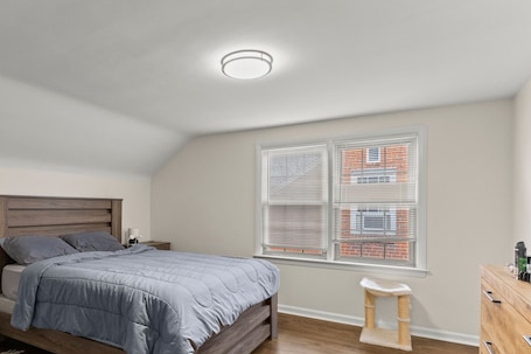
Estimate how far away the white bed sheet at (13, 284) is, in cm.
346.3
